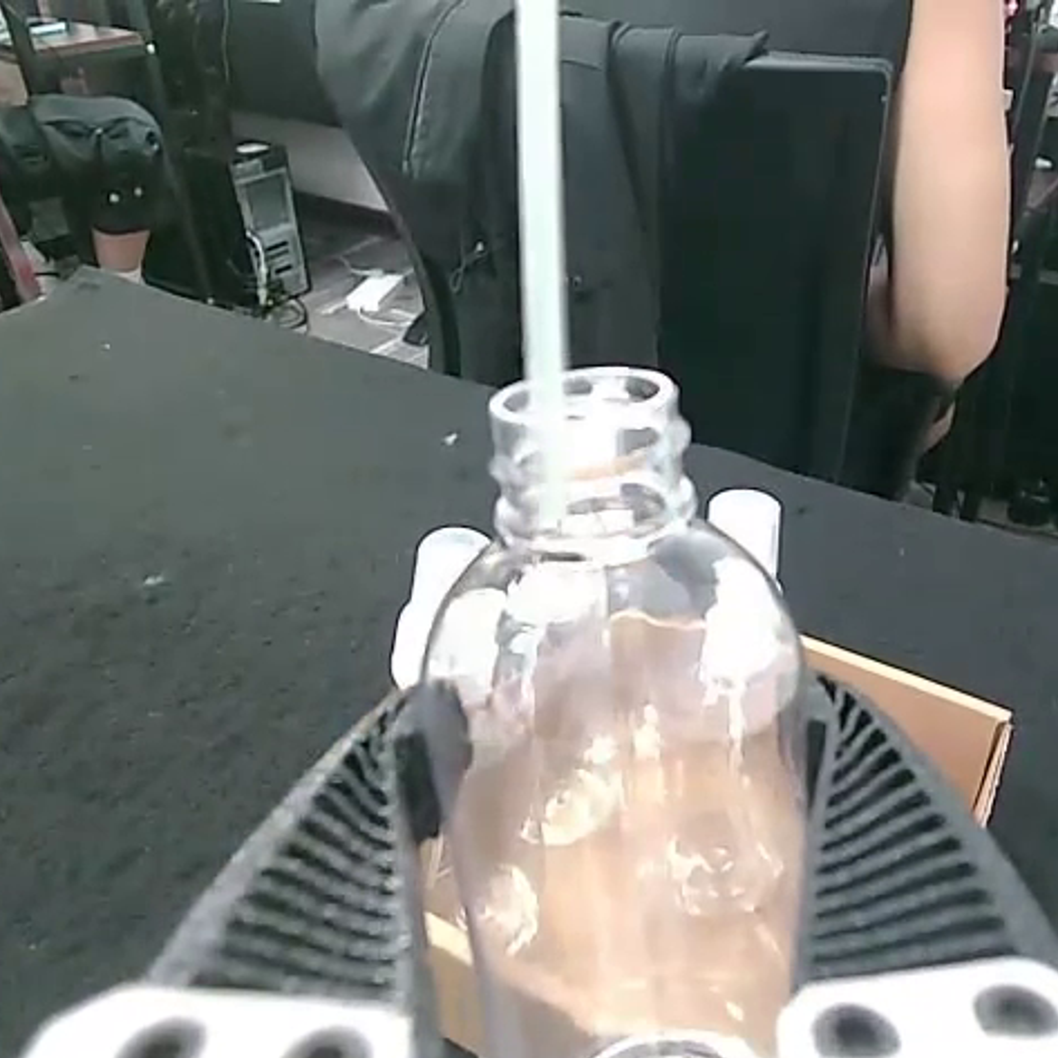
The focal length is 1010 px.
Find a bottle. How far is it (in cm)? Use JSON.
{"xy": [616, 647], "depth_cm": 11.1}
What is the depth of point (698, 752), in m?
0.112
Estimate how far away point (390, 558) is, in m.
0.437
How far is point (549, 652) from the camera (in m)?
0.110
